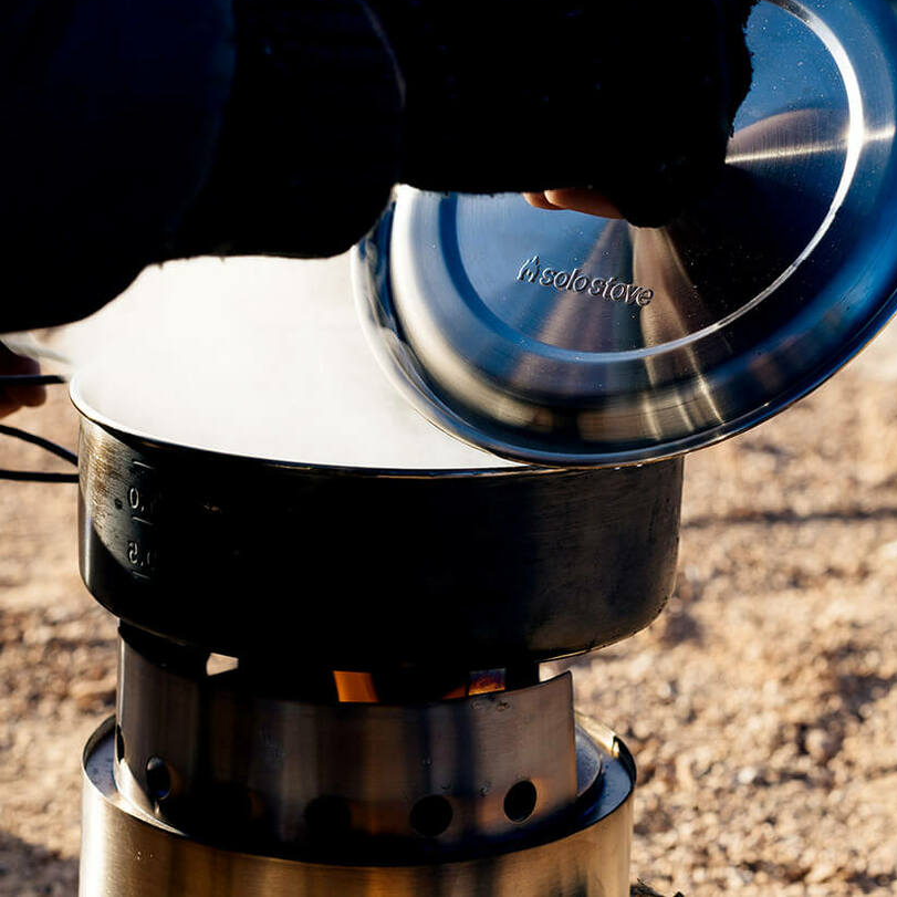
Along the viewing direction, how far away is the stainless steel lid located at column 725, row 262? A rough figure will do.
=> Approximately 70 centimeters.
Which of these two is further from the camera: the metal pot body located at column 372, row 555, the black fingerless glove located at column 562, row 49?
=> The metal pot body, it's more distant.
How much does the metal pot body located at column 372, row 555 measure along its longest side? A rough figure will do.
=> close to 20 centimeters
